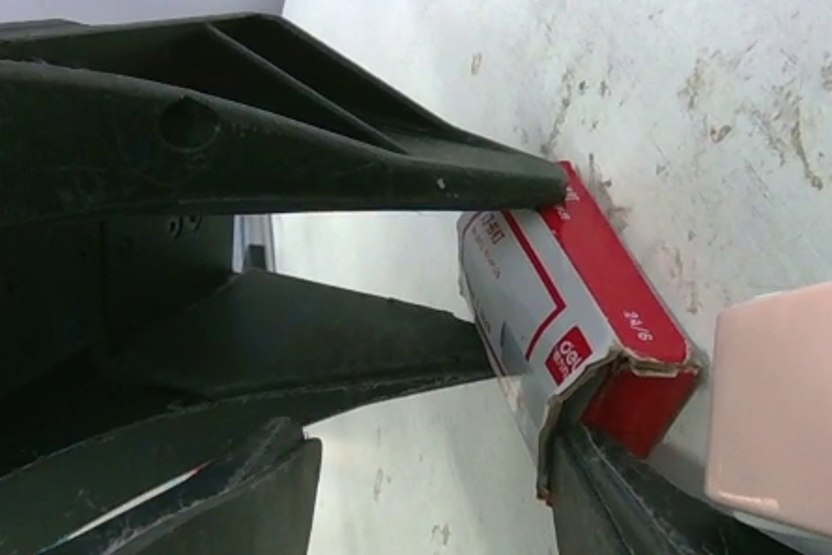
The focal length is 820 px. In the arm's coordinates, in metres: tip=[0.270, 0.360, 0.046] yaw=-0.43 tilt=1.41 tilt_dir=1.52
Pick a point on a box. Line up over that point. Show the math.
Box: pixel (588, 344)
Spot straight below the gripper: (430, 438)
Gap right in the image ≈ 0.023 m
Gap up in the image ≈ 0.014 m
Image right, in the arm's axes = (cos(yaw), sin(yaw)) = (cos(-0.43), sin(-0.43)) = (0.909, -0.417)
Image up, in the arm's axes = (-sin(yaw), cos(yaw)) = (0.417, 0.909)
Move = gap right × image right + gap up × image up = 0.023 × (0.909, -0.417) + 0.014 × (0.417, 0.909) = (0.027, 0.003) m
Target = tip + move = (0.270, 0.360) + (0.027, 0.003) = (0.297, 0.363) m
Distance to move = √(0.027² + 0.003²) = 0.027 m
Lined up to begin with (within 0.02 m)? 0.027 ≥ 0.02, so no
